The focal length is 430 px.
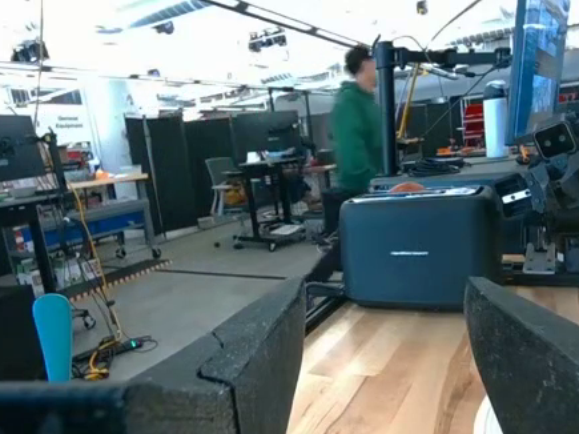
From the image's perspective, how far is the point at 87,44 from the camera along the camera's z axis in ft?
17.724

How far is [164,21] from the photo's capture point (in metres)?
5.394

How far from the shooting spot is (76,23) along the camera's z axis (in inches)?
203.75

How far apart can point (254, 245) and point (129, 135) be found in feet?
6.413

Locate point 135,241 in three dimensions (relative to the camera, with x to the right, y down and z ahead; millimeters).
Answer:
(-1801, 293, 5385)

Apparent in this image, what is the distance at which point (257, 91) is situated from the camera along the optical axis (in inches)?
221.25

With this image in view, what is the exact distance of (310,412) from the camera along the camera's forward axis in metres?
0.447

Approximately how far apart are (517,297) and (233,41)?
5.870m

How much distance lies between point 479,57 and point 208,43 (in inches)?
189.04

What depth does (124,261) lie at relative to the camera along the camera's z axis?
4772mm

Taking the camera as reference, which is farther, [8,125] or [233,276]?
[233,276]

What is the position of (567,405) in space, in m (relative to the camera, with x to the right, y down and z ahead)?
(0.042, 0.029, 0.060)

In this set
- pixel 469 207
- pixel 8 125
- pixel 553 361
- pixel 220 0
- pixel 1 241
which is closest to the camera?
pixel 553 361

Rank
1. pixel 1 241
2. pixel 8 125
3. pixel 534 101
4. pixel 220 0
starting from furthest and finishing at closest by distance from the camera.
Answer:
1. pixel 220 0
2. pixel 1 241
3. pixel 8 125
4. pixel 534 101

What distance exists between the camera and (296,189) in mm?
5308

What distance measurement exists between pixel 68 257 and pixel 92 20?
293.4cm

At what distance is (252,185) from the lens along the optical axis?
4955 millimetres

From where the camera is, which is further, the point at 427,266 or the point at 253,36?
the point at 253,36

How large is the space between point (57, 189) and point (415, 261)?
10.094 feet

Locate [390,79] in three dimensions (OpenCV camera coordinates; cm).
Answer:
(28.8, -39.1, 119.7)

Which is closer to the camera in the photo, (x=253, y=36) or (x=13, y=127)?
(x=13, y=127)

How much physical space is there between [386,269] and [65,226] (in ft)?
11.863

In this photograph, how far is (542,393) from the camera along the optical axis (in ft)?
0.217
